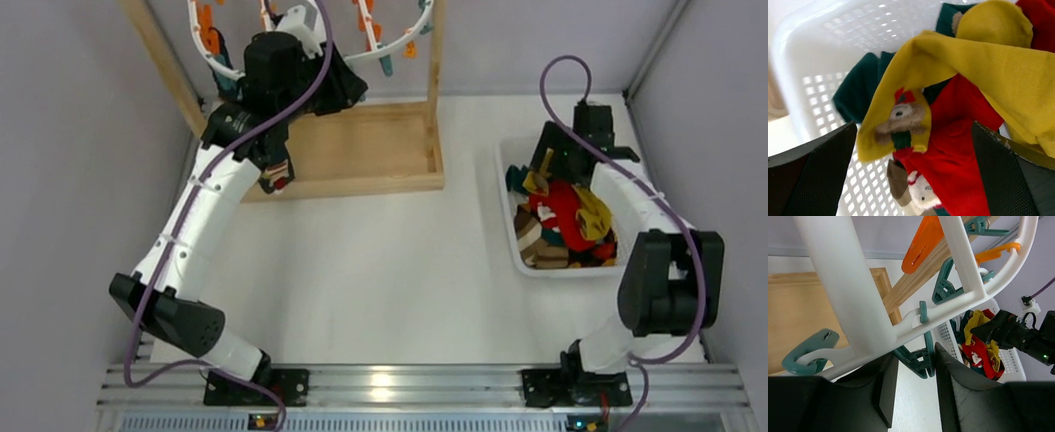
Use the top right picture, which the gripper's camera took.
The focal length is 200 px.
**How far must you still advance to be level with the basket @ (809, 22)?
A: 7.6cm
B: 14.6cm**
A

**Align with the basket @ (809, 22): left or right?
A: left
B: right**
A

